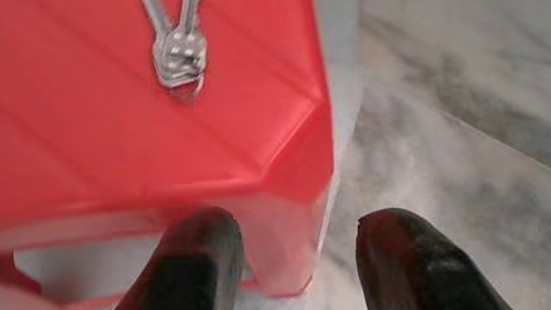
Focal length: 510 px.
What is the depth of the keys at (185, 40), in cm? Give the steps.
Real span: about 2.4 cm
Edges: (153, 47), (204, 37)
Span in pixels = sqrt((204 - 153)^2 + (47 - 37)^2) = 52 px
Distance = focal length * real span / span in pixels = 510 * 2.4 / 52 = 23.5 cm
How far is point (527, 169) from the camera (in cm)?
71.2
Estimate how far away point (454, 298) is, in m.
0.065
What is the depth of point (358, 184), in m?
0.684
